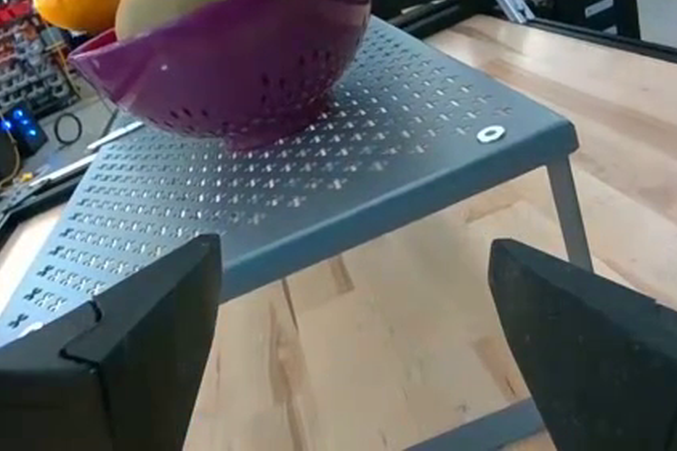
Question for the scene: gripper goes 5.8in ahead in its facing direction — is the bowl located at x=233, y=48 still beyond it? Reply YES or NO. NO.
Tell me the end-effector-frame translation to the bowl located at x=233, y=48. Left by 1.5in, then up by 1.2in, then forward by 4.0in.
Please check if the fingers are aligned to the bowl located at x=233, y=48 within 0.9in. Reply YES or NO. NO.
